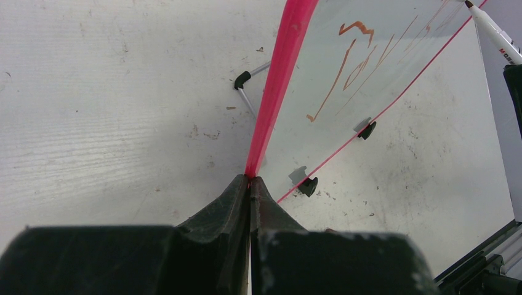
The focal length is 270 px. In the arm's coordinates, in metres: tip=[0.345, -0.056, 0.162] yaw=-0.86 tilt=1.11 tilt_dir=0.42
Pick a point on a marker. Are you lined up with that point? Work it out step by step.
Marker: at (505, 46)
Spot straight below the gripper: (183, 184)
Error right in the image: about 0.189 m
Error up in the image: about 0.105 m
Image right, in the arm's axes = (cos(yaw), sin(yaw)) = (cos(-0.86), sin(-0.86)) = (0.652, -0.758)
Image up, in the arm's axes = (-sin(yaw), cos(yaw)) = (0.758, 0.652)
Move = error right * image right + error up * image up = 0.189 * (0.652, -0.758) + 0.105 * (0.758, 0.652) = (0.203, -0.075) m
Target = tip + move = (0.345, -0.056) + (0.203, -0.075) = (0.548, -0.131) m
Distance to move = sqrt(0.203^2 + (-0.075)^2) = 0.216 m
Lined up (within 0.02 m)? 0.216 >= 0.02, so no
